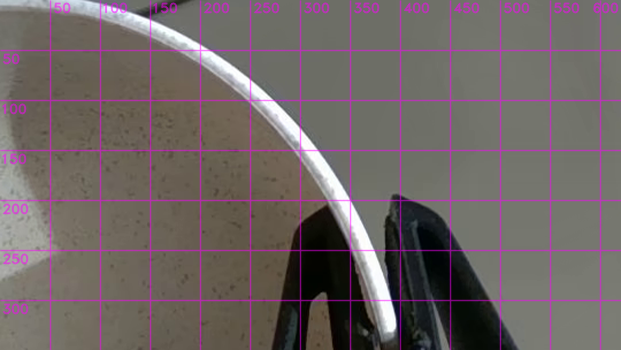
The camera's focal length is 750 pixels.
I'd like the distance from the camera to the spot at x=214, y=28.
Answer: 25.7 centimetres
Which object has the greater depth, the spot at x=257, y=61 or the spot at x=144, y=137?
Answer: the spot at x=257, y=61
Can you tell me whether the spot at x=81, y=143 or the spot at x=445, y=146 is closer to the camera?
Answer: the spot at x=81, y=143
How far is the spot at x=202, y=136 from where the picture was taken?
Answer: 15.5 centimetres
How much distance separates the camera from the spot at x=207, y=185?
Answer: 16.0 centimetres
